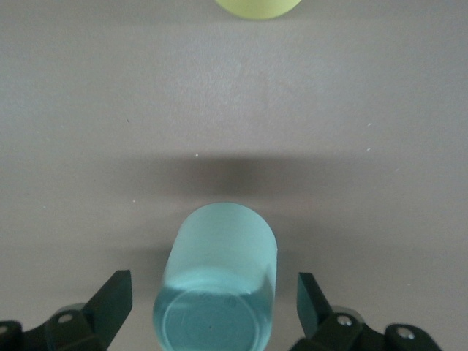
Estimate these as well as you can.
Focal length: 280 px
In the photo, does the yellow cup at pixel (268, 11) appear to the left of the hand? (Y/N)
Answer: N.
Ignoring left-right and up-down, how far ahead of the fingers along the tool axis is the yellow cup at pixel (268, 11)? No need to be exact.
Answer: About 0.03 m.
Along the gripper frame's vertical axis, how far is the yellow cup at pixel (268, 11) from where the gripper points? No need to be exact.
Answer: 0.16 m up.
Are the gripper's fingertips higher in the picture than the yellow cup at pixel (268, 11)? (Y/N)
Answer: N.
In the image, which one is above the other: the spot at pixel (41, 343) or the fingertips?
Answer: The fingertips.
